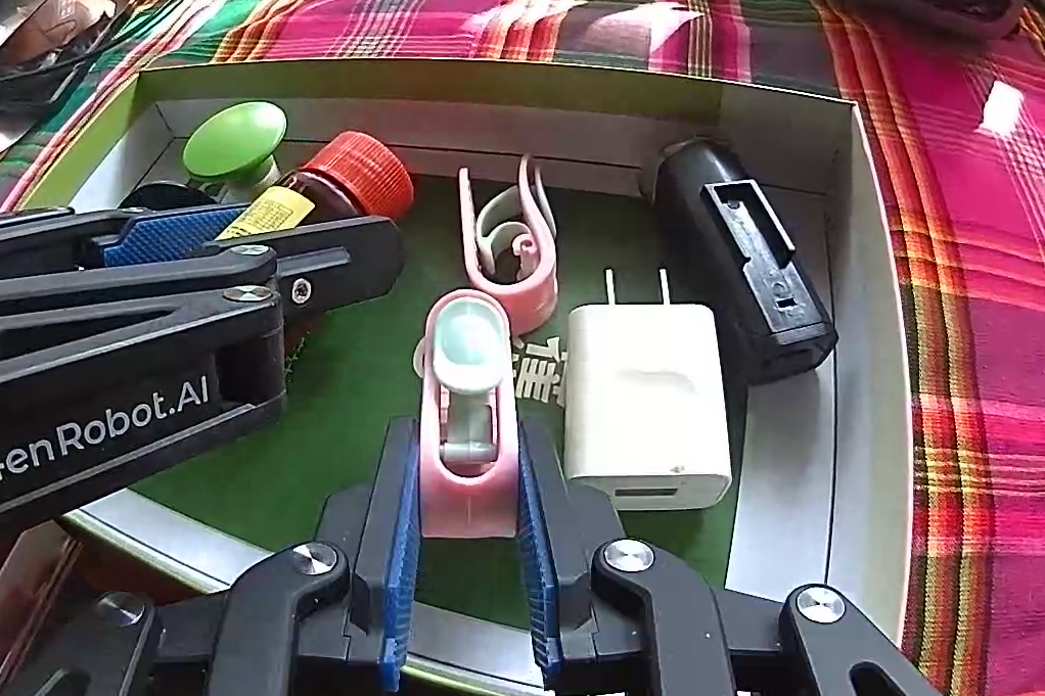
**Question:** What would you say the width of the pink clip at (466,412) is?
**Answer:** 1.8 centimeters

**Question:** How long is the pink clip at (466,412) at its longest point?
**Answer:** 5.1 centimeters

